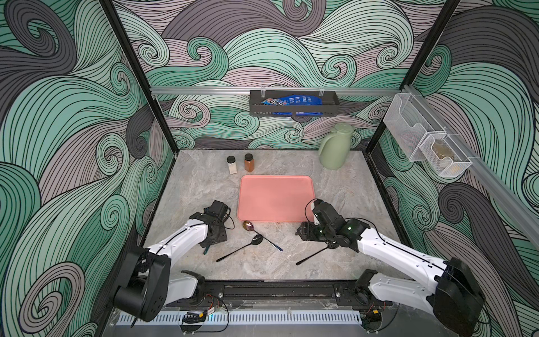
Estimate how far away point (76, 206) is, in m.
0.61
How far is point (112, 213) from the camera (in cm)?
75.6
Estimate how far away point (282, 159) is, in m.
1.19
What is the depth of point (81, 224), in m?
0.63
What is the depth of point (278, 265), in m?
0.82
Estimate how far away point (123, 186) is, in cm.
81.7
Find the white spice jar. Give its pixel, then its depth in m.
(231, 159), 1.059 m
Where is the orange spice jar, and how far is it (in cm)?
(249, 161), 107.7 cm
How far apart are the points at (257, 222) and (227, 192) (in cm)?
22.8
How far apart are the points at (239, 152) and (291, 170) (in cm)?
33.3
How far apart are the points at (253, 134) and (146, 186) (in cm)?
61.5
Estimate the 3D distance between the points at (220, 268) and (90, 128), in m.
0.67
